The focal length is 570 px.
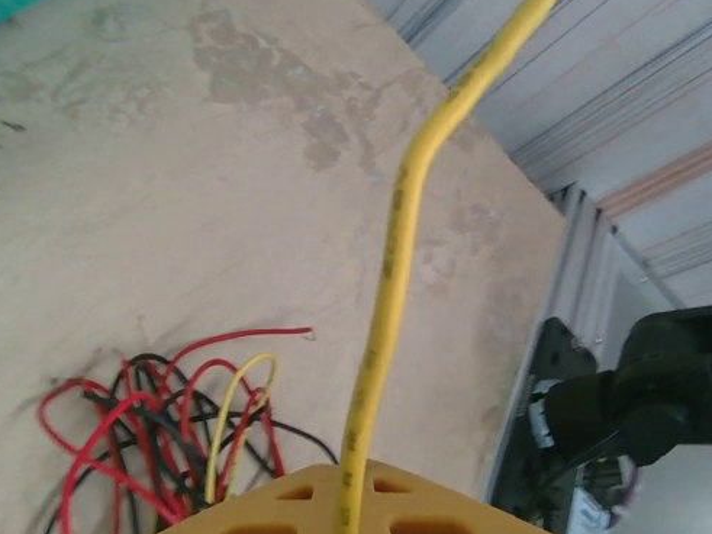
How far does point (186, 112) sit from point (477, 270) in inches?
10.70

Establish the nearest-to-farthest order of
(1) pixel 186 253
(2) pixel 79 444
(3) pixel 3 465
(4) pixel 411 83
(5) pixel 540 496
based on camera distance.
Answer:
(3) pixel 3 465 → (2) pixel 79 444 → (1) pixel 186 253 → (5) pixel 540 496 → (4) pixel 411 83

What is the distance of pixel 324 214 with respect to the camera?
0.412 meters

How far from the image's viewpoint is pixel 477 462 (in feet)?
1.343

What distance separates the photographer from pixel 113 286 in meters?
0.300

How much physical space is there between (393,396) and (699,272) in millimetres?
487

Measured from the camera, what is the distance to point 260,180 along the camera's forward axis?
38.9 cm

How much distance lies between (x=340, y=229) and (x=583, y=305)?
0.969 feet

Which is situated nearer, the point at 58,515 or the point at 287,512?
the point at 287,512

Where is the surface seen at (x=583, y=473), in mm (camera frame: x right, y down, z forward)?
(190, 173, 474)

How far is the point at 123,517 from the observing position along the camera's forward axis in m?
0.259

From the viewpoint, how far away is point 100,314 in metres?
0.290

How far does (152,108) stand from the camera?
1.177ft

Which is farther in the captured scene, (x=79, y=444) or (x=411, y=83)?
(x=411, y=83)

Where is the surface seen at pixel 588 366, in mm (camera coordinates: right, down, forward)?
(213, 91, 523)

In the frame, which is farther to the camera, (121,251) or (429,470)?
(429,470)

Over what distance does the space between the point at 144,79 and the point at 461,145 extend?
1.007 ft

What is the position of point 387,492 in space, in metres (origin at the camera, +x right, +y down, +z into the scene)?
(0.005, 0.032, 0.079)

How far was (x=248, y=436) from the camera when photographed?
1.028ft

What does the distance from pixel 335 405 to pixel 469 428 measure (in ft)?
0.389

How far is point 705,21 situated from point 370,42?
301mm

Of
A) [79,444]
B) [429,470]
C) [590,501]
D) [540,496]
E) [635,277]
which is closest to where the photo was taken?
[79,444]

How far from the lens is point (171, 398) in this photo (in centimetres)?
27.3
